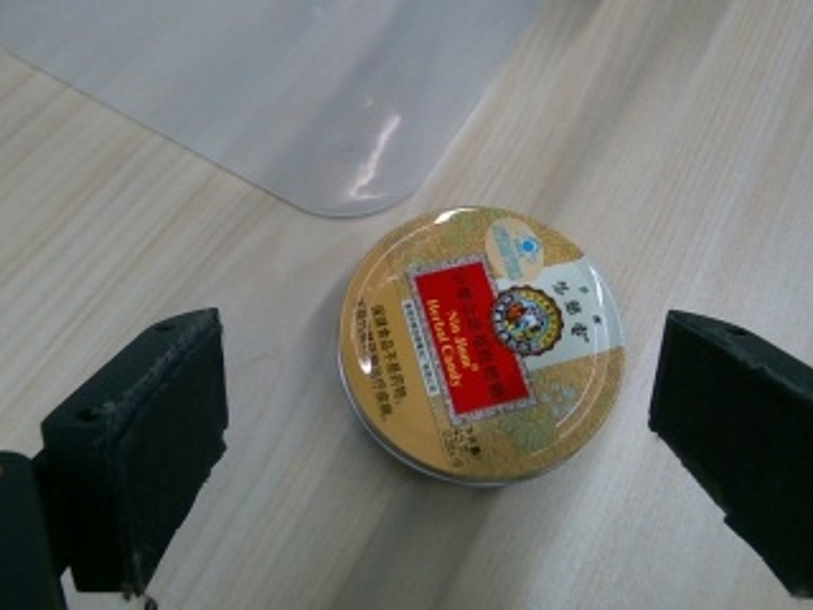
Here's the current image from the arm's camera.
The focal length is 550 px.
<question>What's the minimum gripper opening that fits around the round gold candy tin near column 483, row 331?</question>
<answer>That'd be about 6.8 centimeters.</answer>
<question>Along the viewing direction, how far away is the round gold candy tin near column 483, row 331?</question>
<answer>Roughly 13.5 centimeters.</answer>
